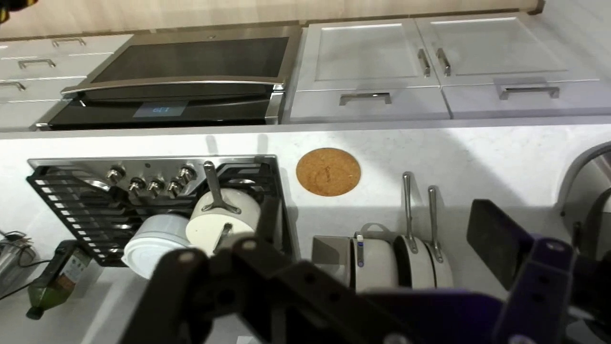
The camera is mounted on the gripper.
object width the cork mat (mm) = 182
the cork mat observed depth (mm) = 980
